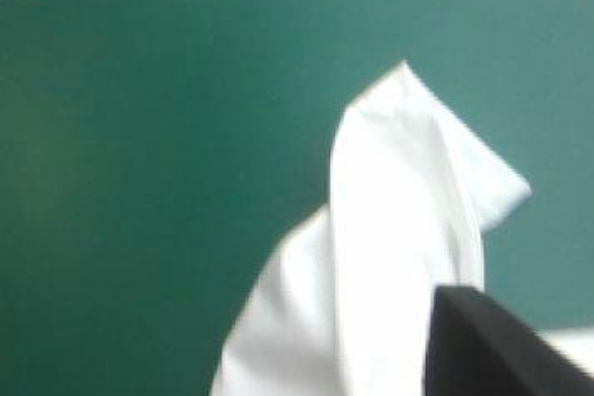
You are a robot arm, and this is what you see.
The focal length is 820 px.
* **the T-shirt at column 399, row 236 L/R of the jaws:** Right
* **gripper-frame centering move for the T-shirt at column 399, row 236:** 7.8 centimetres to the right, 8.9 centimetres down
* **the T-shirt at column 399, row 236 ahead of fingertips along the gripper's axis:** 19.6 centimetres
